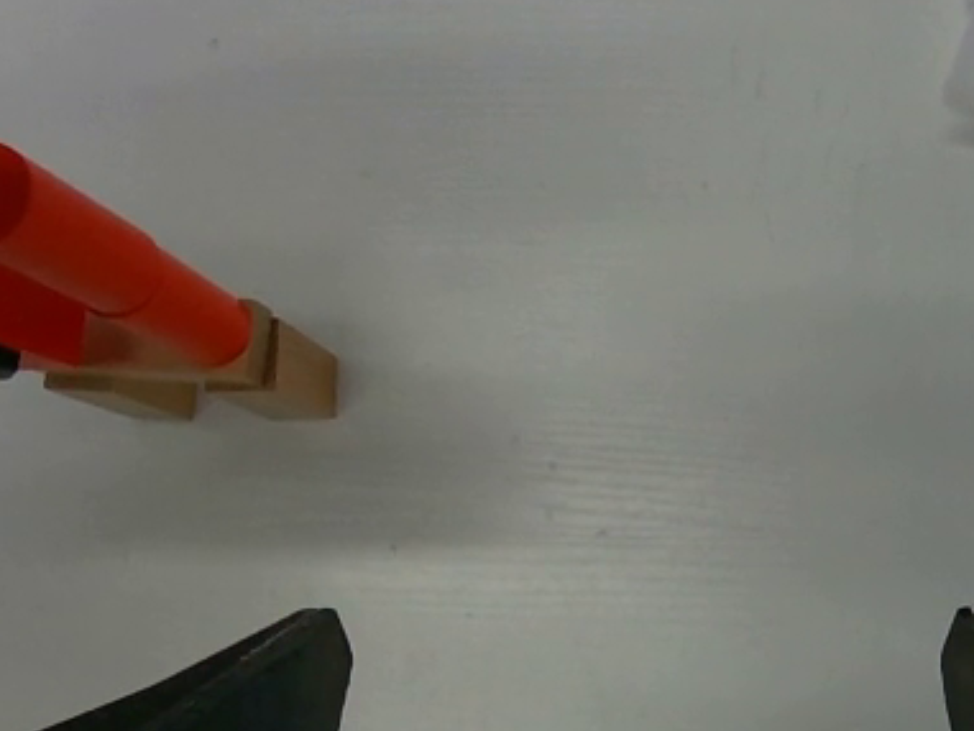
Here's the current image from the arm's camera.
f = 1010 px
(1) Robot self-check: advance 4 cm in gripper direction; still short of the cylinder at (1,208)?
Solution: Yes.
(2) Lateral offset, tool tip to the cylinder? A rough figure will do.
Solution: Left 14 cm.
